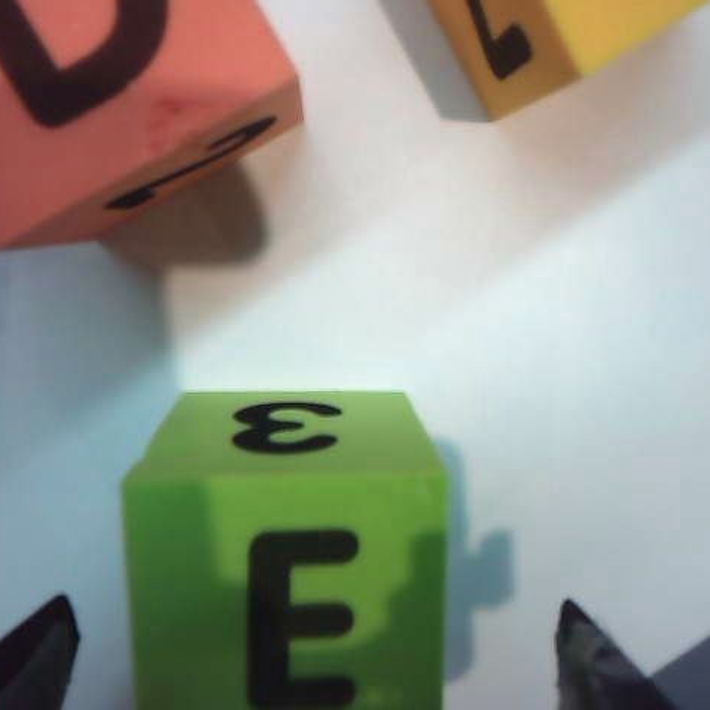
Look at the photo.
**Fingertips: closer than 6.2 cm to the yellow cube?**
nope

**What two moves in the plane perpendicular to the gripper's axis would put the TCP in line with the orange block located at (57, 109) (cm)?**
3 left and 6 up

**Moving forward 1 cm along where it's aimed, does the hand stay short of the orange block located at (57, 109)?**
yep

